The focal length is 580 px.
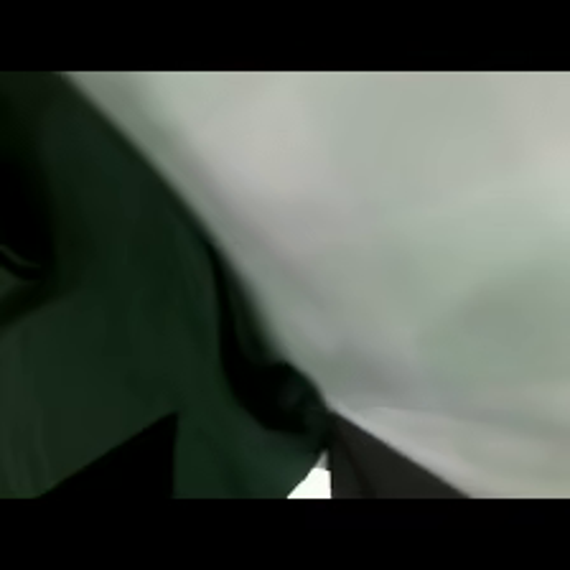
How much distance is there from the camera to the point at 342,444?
17.3 cm

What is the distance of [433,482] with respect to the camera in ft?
0.462
